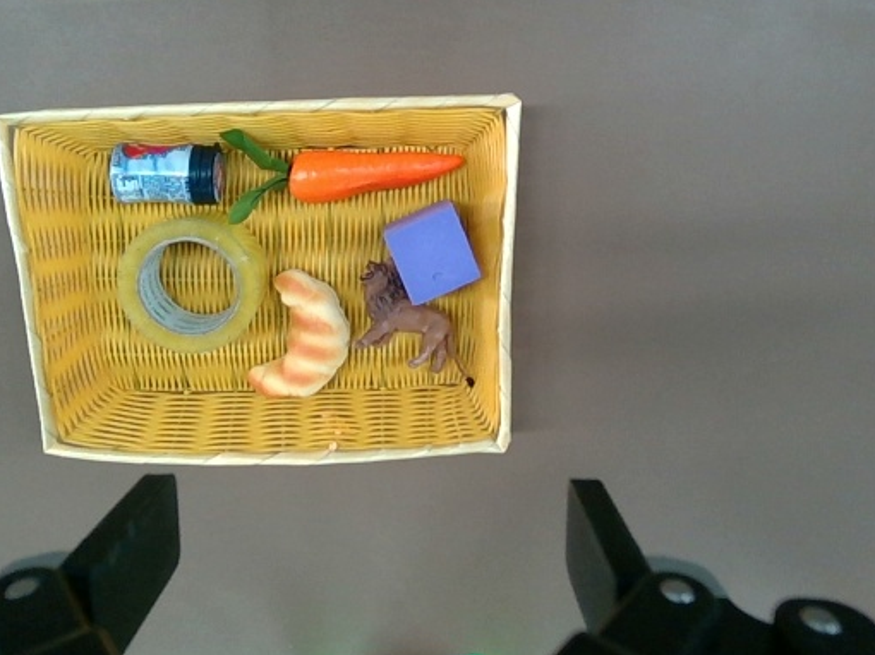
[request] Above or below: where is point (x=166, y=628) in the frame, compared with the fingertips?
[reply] below
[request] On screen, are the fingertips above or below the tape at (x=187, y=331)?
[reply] below
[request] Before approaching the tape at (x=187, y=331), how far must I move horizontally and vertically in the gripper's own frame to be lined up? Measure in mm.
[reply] left 178 / down 49
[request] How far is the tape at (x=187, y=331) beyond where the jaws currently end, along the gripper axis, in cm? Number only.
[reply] 37.7
